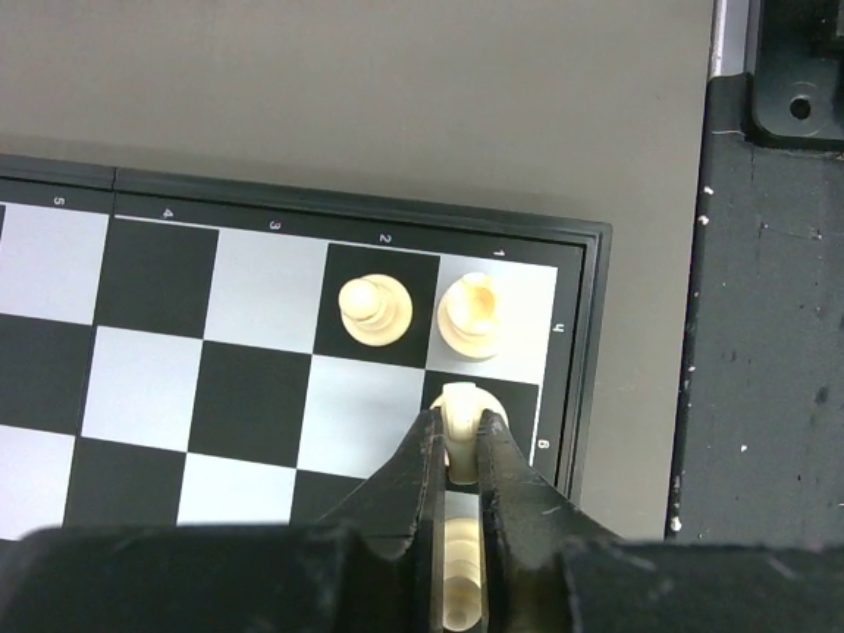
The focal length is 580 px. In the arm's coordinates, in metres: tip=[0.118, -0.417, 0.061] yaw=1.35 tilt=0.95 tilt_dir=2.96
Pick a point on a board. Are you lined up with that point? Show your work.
Board: pixel (176, 375)
Where the gripper would land if it went straight down: (463, 427)
Error right in the picture ≈ -0.092 m
Error up in the picture ≈ 0.015 m
Picture right, in the arm's axes = (cos(yaw), sin(yaw)) = (cos(1.35), sin(1.35)) = (0.219, 0.976)
Picture up, in the arm's axes = (-sin(yaw), cos(yaw)) = (-0.976, 0.219)
Move = error right · picture right + error up · picture up = -0.092 · (0.219, 0.976) + 0.015 · (-0.976, 0.219) = (-0.035, -0.087) m
Goal = tip + move = (0.118, -0.417) + (-0.035, -0.087) = (0.083, -0.504) m
Distance to move = √((-0.035)² + (-0.087)²) = 0.094 m
Lined up (within 0.02 m)? 0.094 ≥ 0.02, so no
